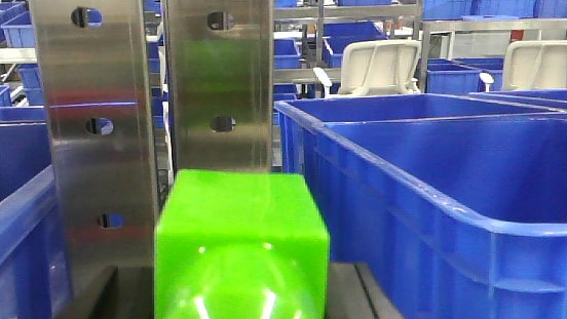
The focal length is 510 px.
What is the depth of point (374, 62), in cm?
246.7
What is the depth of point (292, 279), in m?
0.088
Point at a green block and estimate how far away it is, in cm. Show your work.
Pixel: (243, 228)
Opposite edges: (154, 295), (325, 297)
Size in pixels = √((325 − 154)² + (297 − 295)²) = 171 px
True size ≈ 3.1 cm
Distance = focal length × true size ÷ size in pixels = 510 × 3.1 ÷ 171 = 9.2 cm
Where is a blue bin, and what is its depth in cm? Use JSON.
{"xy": [444, 212], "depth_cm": 27.8}
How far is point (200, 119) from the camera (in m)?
0.246
